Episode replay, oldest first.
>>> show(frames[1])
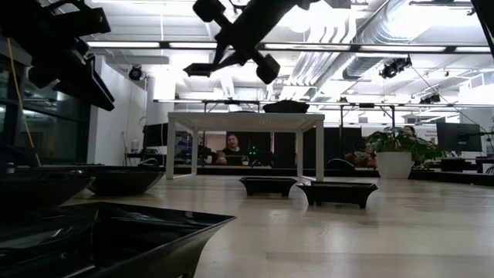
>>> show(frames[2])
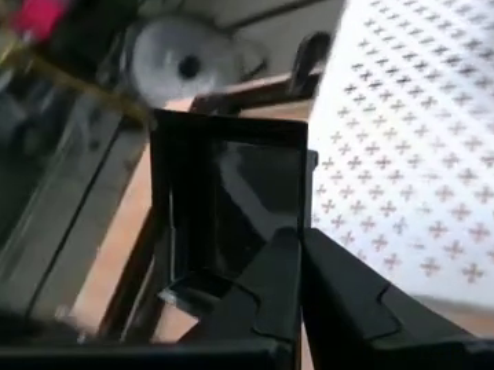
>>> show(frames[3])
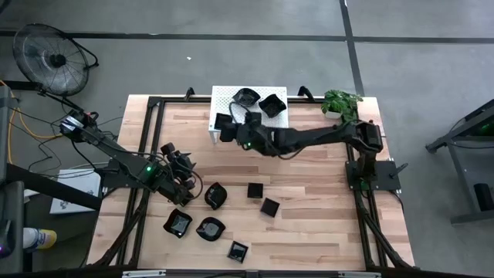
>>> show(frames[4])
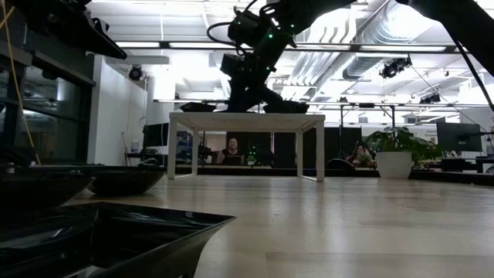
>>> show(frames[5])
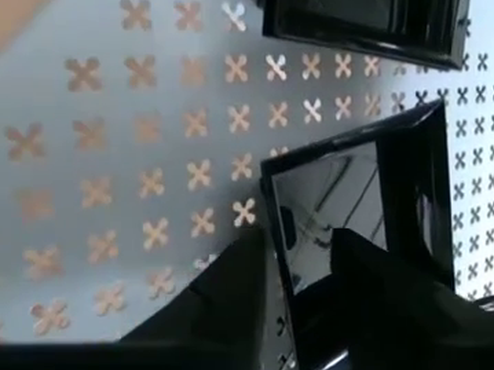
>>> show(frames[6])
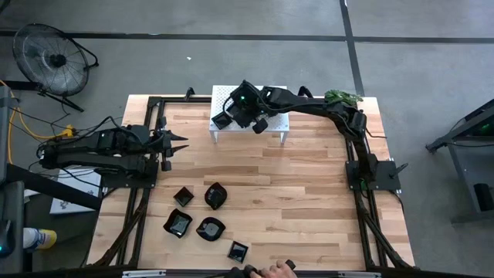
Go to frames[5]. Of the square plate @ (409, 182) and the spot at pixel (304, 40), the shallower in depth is the spot at pixel (304, 40).
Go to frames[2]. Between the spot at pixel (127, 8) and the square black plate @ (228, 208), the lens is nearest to the square black plate @ (228, 208).
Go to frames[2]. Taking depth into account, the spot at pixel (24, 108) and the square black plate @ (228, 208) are 3.113 metres apart.
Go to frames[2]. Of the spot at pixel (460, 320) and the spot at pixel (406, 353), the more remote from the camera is the spot at pixel (460, 320).
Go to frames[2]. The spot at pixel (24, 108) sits 2.852 metres from the camera.
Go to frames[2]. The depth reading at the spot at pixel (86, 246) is 2.429 metres.
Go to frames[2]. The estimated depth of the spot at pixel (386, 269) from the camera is 0.185 metres.
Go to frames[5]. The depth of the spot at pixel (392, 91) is 0.126 metres.
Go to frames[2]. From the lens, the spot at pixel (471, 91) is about 0.195 metres away.
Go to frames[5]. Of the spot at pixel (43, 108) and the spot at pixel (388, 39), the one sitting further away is the spot at pixel (388, 39).
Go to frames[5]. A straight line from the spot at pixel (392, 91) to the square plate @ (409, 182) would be 0.029 metres long.
